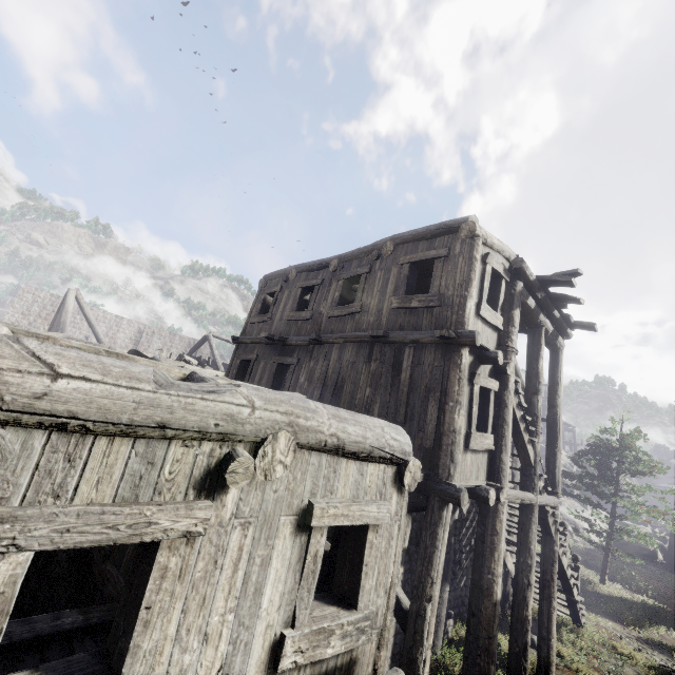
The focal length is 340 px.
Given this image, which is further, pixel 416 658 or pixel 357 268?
pixel 357 268

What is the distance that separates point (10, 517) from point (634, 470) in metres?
24.4

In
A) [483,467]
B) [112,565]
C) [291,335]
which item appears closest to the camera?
[112,565]

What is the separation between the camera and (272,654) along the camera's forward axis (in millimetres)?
3016

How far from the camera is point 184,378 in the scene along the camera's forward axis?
463cm

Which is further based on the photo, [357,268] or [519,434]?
[357,268]

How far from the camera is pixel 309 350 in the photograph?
9969 mm

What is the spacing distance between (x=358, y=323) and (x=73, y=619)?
23.8ft

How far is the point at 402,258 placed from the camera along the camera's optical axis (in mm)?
8562

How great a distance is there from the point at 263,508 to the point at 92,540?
1270 millimetres

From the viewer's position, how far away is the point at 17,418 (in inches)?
75.2

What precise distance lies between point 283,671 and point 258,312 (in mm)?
11193

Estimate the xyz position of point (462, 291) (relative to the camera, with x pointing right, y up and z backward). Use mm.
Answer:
(2630, 965, -7102)

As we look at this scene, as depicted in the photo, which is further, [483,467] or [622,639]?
[622,639]

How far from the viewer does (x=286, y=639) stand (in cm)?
301

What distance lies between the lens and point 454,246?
770 cm

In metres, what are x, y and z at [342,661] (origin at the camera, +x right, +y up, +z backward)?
(0.05, -3.49, -3.64)

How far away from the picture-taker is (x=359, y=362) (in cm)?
843

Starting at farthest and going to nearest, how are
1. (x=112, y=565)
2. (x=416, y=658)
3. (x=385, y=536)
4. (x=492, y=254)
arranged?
(x=492, y=254) > (x=416, y=658) > (x=112, y=565) > (x=385, y=536)

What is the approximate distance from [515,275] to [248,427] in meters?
8.34

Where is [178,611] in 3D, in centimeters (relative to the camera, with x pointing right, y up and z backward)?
(-117, -202, -249)

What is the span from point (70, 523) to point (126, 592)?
2.92ft

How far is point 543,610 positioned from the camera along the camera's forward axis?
31.7 feet
